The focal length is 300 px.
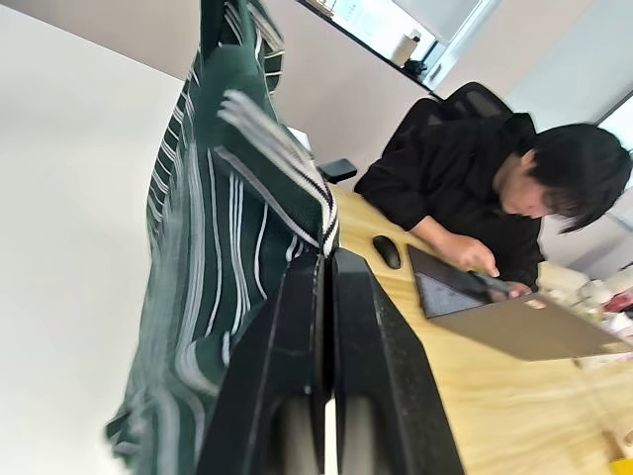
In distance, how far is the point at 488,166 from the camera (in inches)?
32.30

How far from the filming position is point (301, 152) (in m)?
0.10

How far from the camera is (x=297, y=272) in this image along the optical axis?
0.254 ft

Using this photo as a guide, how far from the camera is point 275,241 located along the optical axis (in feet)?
0.35

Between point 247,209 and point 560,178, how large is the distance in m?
0.79

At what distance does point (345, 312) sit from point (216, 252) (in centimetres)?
8.6

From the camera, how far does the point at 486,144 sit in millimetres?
818

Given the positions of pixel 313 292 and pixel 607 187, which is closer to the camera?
pixel 313 292

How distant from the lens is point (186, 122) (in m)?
0.16

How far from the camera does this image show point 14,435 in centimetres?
25.3

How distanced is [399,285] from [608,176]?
0.49 m

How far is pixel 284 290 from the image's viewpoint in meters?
0.07

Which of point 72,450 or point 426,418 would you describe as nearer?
point 426,418

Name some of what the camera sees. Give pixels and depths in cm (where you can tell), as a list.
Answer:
- laptop (513, 322)
- dark mouse (386, 252): 72.7 cm

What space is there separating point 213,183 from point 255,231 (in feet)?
0.12

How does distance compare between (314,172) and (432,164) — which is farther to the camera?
(432,164)

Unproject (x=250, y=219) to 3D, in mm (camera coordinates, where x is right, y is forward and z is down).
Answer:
(-26, 114, -12)

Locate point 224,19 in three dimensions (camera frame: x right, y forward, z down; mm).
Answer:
(-43, 136, -105)
